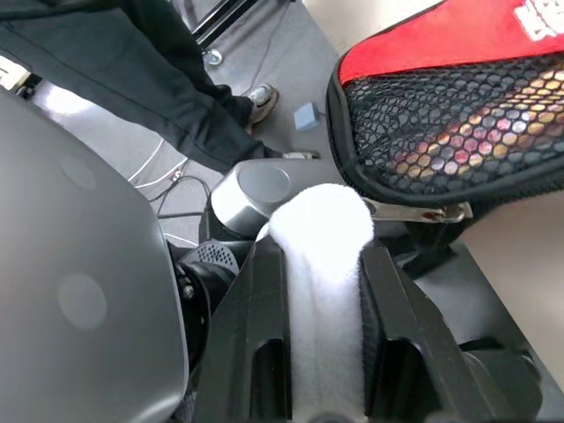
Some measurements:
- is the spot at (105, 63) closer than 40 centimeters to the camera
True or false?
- False
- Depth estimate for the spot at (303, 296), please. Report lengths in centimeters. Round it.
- 7 centimeters
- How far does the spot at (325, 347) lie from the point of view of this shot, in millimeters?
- 69 millimeters
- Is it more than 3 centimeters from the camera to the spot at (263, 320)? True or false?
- True
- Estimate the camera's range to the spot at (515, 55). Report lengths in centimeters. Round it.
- 14 centimeters
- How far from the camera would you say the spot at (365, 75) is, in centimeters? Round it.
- 17 centimeters
